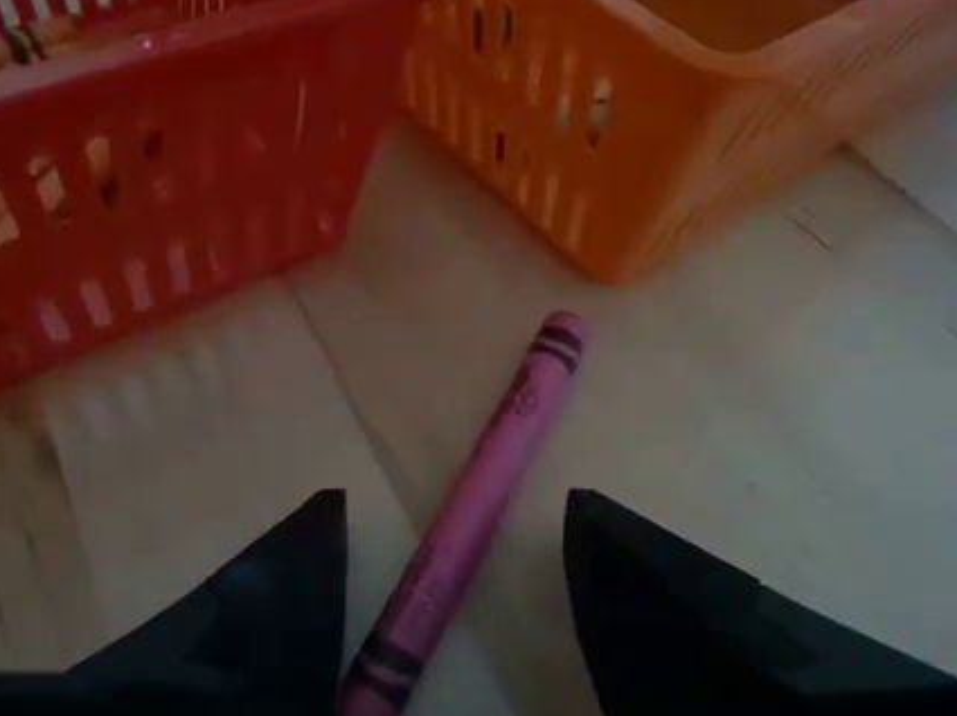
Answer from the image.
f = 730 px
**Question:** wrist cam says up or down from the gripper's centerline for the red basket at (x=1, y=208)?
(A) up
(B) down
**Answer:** A

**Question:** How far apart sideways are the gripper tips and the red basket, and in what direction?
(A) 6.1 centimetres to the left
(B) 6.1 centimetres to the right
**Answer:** A

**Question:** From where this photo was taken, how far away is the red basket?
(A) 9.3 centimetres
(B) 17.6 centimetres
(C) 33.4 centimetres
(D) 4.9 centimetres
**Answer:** A

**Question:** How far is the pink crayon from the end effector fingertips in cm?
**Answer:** 0.7 centimetres

